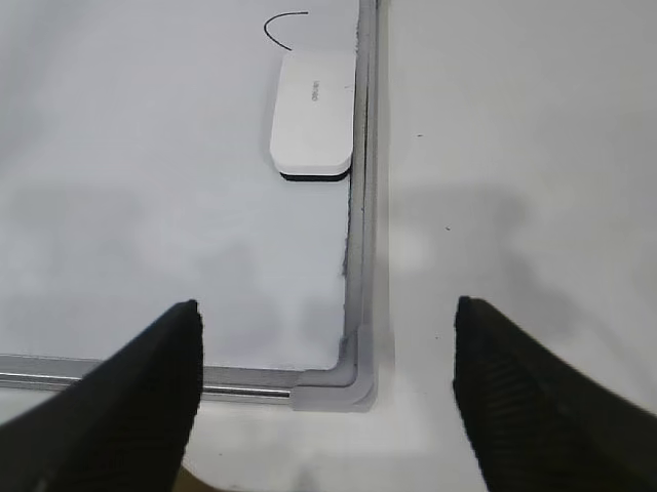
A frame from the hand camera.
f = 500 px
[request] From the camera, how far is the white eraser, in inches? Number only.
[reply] 14.8
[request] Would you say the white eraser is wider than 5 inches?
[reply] No.
